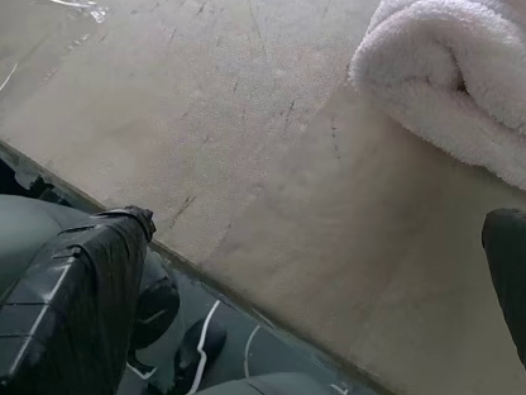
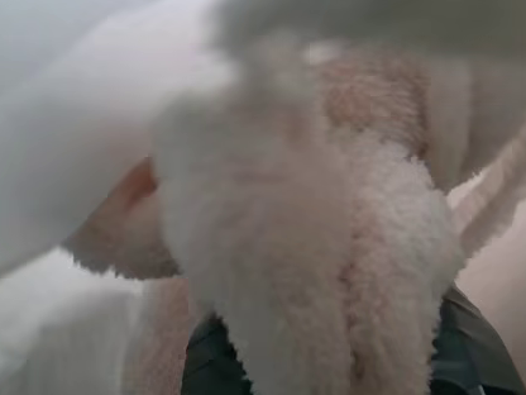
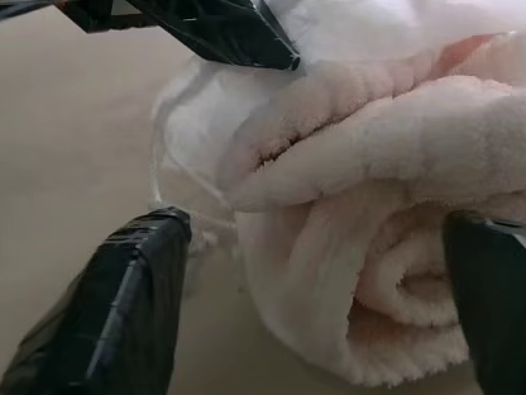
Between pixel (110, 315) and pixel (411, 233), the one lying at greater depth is pixel (411, 233).
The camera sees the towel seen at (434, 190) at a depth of 10.3 cm.
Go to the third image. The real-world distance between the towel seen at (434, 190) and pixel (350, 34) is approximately 4.7 cm.
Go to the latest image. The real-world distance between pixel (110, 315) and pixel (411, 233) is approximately 7.5 cm.
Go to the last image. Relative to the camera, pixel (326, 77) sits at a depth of 12.0 cm.
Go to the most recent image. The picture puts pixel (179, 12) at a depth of 15.0 cm.
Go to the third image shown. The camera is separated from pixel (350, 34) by 12.6 cm.
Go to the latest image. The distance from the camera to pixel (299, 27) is 13.6 cm.
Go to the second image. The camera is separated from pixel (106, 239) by 7.2 cm.
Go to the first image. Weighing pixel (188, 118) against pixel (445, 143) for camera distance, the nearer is pixel (445, 143).
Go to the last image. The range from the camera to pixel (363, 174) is 10.3 cm.
